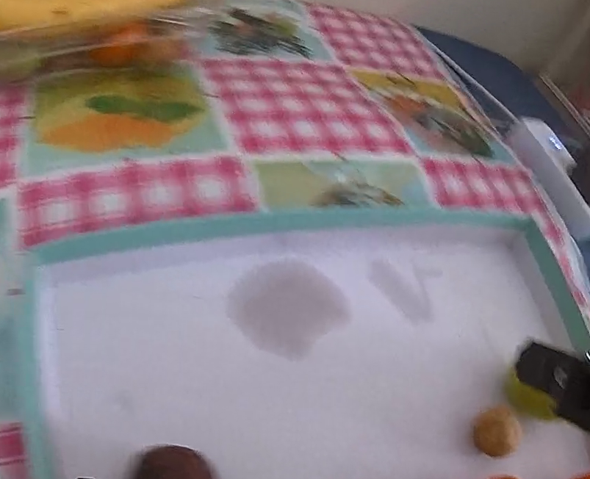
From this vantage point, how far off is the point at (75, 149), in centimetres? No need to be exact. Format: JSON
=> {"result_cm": 22}
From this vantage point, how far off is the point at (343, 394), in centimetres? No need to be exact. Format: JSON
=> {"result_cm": 19}
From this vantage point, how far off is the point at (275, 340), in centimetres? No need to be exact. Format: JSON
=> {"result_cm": 19}
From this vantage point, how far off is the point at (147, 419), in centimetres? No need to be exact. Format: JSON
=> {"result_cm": 16}
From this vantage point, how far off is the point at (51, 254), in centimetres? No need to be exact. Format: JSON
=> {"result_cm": 16}
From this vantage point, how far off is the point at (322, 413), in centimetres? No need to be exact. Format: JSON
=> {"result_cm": 18}
